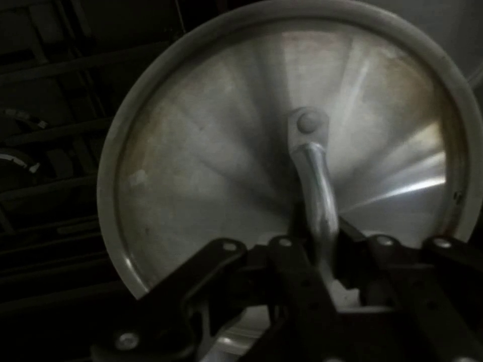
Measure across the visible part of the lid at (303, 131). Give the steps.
Real size: about 17.3 cm
Edges: (99, 167), (475, 101)
Size in the image = sqrt((475 - 99)^2 + (167 - 101)^2) = 382 px
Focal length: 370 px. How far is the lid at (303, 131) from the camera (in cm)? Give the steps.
Depth = focal length * real size / size in the image = 370 * 17.3 / 382 = 16.8 cm
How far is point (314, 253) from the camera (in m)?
0.147
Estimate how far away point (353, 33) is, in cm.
15.5
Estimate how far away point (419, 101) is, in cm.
16.7
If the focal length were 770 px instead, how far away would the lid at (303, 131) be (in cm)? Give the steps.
Depth = focal length * real size / size in the image = 770 * 17.3 / 382 = 34.9 cm
